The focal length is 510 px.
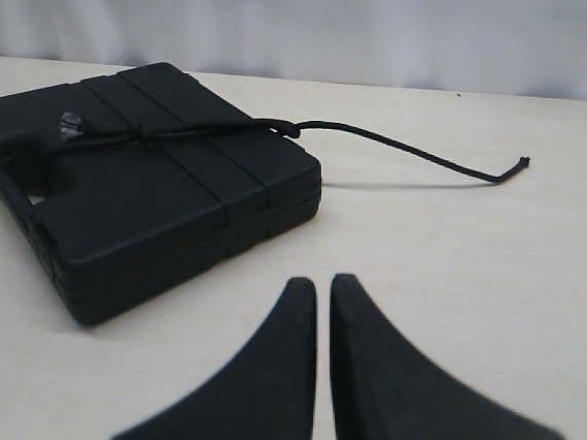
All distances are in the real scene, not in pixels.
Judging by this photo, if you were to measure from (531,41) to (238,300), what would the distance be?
20.77 inches

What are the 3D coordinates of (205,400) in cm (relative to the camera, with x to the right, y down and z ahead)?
(-1.2, 2.4, 6.9)

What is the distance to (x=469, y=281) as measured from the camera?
39.4cm

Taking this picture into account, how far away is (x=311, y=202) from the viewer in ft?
1.406

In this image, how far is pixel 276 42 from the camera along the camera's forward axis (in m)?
0.685

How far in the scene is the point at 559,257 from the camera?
42.1 cm

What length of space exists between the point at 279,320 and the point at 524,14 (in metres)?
0.663

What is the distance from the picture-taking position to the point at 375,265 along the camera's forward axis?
40.4 cm

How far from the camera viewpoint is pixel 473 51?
2.162 feet

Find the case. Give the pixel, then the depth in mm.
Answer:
(151, 211), 356 mm

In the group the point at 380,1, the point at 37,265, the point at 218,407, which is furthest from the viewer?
the point at 380,1

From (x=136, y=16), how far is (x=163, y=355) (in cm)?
52.9

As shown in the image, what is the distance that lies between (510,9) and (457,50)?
0.249ft

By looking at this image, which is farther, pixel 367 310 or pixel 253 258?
pixel 253 258

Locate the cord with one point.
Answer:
(408, 148)

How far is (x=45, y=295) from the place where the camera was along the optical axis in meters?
0.366

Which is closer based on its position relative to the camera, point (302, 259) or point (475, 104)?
point (302, 259)

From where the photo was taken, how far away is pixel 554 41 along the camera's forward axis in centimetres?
64.3

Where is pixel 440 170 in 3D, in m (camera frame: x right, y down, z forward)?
(0.152, -0.051, 0.523)
